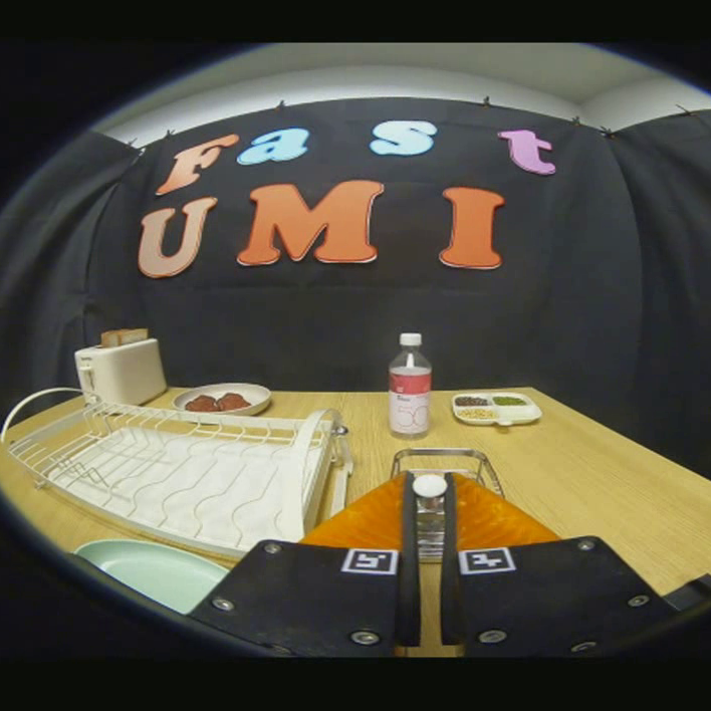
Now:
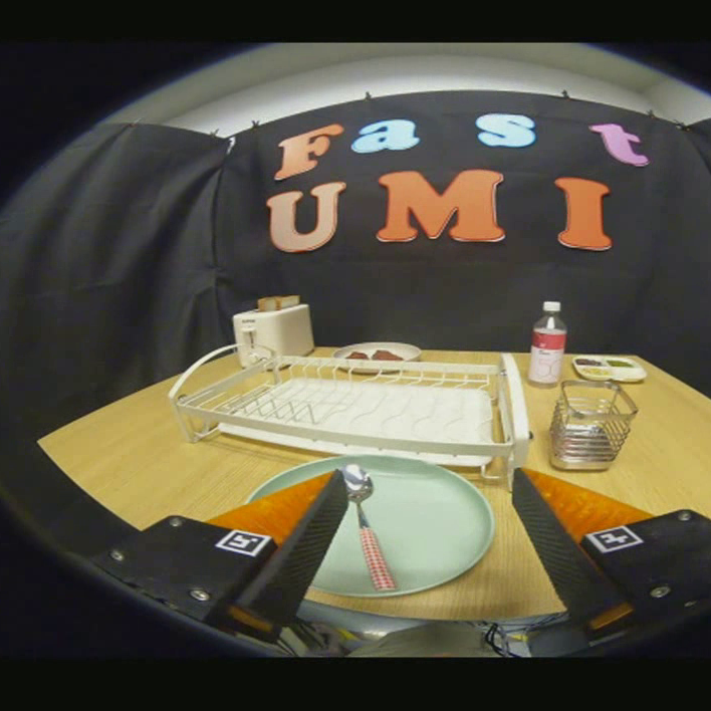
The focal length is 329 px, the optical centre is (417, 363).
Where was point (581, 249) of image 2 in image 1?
[466, 269]
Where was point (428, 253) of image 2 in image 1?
[292, 277]
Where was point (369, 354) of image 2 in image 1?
[215, 398]
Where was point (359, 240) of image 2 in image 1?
[220, 263]
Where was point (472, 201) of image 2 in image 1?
[345, 216]
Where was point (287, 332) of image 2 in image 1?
[126, 372]
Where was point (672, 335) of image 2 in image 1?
[574, 362]
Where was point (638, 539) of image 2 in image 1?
on the gripper
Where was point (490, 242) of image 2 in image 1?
[360, 263]
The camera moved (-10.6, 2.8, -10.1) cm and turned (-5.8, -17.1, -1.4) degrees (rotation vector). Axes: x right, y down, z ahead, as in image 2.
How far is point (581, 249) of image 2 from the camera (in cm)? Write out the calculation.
Same point in image 1: (466, 269)
Lens distortion: too large to triangulate
Depth ≈ 76.3 cm
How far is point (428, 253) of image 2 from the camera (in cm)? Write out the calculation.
Same point in image 1: (292, 277)
Lens distortion: too large to triangulate
Depth ≈ 85.1 cm
